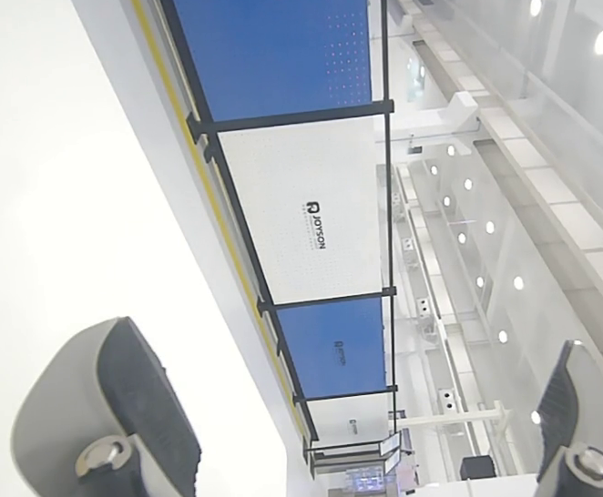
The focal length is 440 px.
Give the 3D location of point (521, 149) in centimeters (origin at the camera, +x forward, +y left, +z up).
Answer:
(495.3, -267.7, 118.9)

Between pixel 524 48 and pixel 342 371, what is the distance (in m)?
4.734

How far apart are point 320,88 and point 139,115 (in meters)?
0.845

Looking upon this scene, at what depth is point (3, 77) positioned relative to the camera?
285 mm

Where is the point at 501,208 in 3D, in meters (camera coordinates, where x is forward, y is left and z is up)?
(5.639, -2.819, 0.555)

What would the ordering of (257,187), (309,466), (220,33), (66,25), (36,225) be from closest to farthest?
1. (36,225)
2. (66,25)
3. (220,33)
4. (257,187)
5. (309,466)

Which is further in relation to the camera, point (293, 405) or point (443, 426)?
point (443, 426)

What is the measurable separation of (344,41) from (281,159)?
0.633 meters

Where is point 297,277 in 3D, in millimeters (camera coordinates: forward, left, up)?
(2810, 19, -206)

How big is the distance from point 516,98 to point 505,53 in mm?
733

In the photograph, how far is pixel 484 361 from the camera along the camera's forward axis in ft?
18.414

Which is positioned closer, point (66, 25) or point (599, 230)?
point (66, 25)

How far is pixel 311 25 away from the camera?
2021mm

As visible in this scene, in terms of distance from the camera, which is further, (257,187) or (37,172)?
(257,187)

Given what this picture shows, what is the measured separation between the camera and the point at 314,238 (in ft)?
8.585

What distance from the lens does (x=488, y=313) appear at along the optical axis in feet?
18.843

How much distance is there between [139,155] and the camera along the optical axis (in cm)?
43.6

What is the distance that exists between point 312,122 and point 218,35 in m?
0.542

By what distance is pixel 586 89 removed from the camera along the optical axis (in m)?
4.241

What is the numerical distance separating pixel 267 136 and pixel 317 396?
2318 mm

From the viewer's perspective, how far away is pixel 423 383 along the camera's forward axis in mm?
5515

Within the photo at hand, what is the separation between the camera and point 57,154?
320mm

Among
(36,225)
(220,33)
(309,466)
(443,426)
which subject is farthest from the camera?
(443,426)
